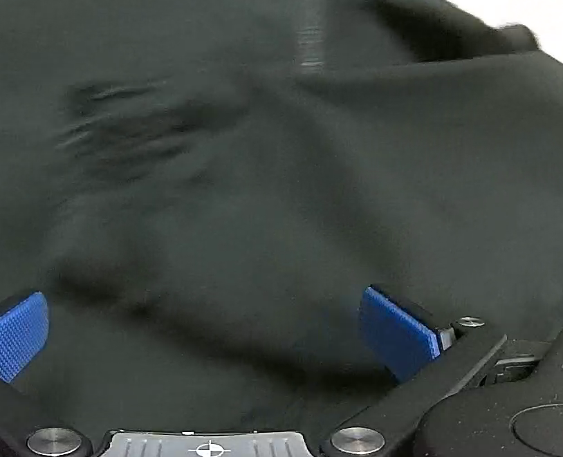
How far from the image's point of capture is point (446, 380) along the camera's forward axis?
0.278 ft

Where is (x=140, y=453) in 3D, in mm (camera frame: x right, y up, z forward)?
(-18, -30, 62)

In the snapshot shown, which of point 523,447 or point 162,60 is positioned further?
point 162,60

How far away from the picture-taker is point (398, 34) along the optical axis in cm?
31.8

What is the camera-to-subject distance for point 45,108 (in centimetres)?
22.9

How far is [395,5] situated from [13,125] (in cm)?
24.6

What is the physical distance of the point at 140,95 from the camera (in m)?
0.248

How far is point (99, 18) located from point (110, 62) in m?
0.032

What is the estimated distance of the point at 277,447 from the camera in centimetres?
6.6

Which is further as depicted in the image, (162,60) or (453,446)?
(162,60)

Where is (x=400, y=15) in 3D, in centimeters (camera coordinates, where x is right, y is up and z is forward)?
(8.2, 13.7, 31.3)

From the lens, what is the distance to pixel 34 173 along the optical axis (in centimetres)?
21.6

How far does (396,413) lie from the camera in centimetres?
7.6

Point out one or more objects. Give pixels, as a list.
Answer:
- large black zip-neck sweatshirt (186, 127)

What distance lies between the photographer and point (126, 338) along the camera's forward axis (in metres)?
0.203

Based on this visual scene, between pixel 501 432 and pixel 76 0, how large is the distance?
11.28 inches
